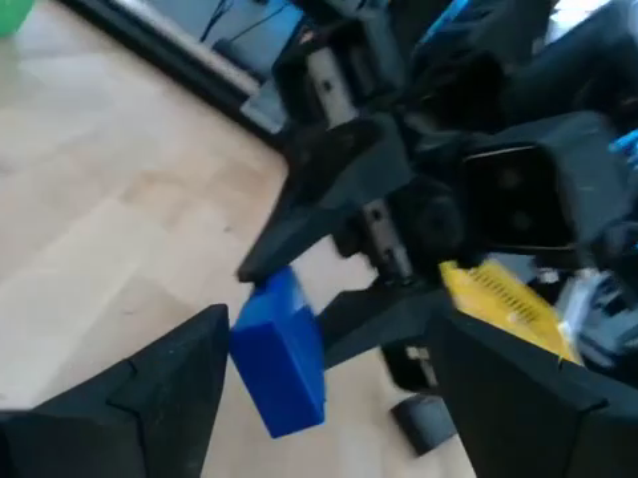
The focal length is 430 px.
What's the distance from my viewpoint to the point at (108, 126)? In centimetres, please. Roughly is fine. Leave out the unit.

33

How far are the point at (108, 126) and the point at (20, 308) from each other? In centimetres, please. Roughly is fine. Leave out the unit.

19

quick q: the point at (145, 243) farther from cam than the point at (350, 312)?

yes

How much distance separates the camera from the point at (150, 392)? In centimetres, please. Roughly is fine. Leave out the unit.

6

distance from camera to the point at (463, 199)? In centimetres, please. Roughly is fine. Leave out the unit.

19

depth from camera for the point at (20, 308)
In centimetres, please. Roughly is fine. Leave out the unit.

19

Camera distance of the point at (382, 298)? In centimetres, please. Roughly is fine. Leave out the unit.

18

